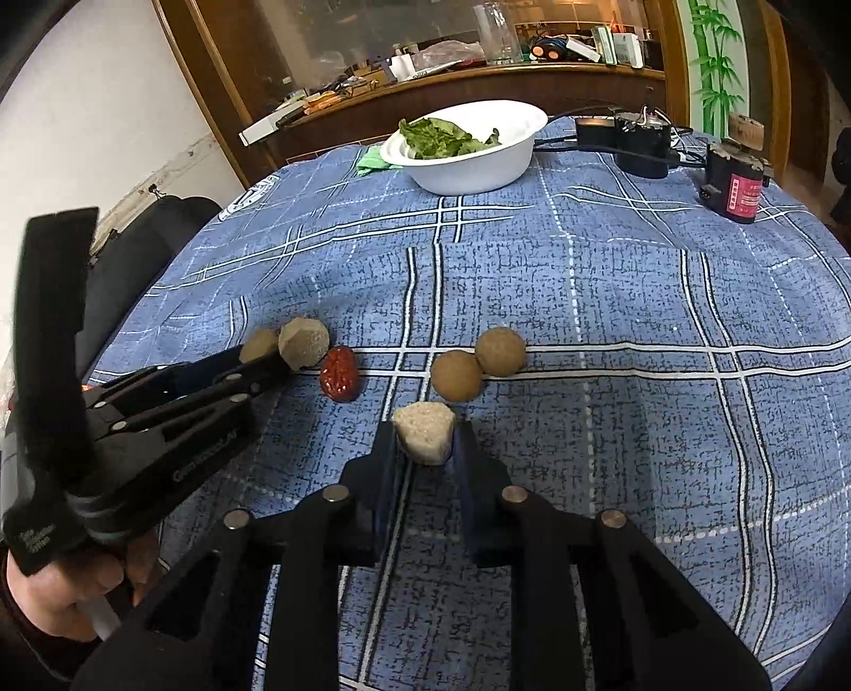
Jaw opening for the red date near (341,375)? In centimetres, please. 1.9 centimetres.
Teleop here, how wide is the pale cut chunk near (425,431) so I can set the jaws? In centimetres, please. 1.9 centimetres.
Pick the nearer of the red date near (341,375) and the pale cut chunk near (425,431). The pale cut chunk.
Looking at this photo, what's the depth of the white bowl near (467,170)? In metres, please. 0.202 metres.
